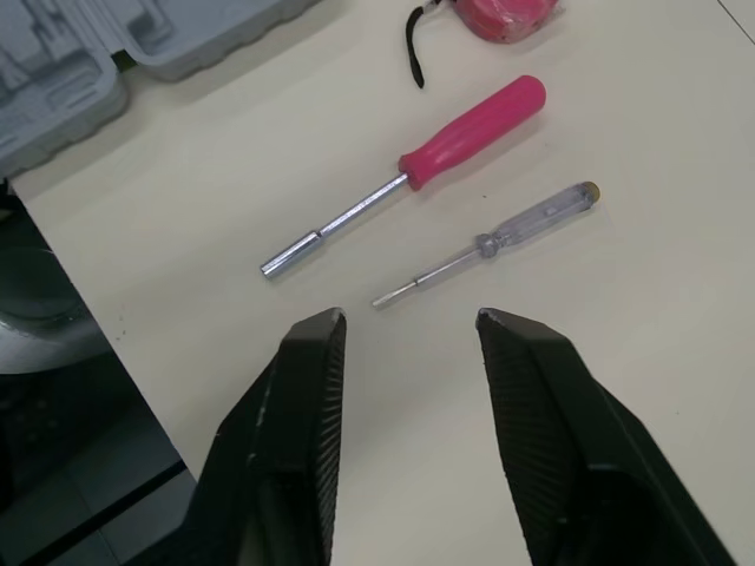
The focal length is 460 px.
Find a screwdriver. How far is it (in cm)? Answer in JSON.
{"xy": [517, 100], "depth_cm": 23.5}
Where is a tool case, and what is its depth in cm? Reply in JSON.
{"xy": [61, 85], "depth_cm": 23.1}
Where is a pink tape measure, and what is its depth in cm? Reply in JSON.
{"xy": [497, 20], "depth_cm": 24.6}
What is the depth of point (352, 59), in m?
0.252
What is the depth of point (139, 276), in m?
0.231
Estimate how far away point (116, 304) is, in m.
0.229
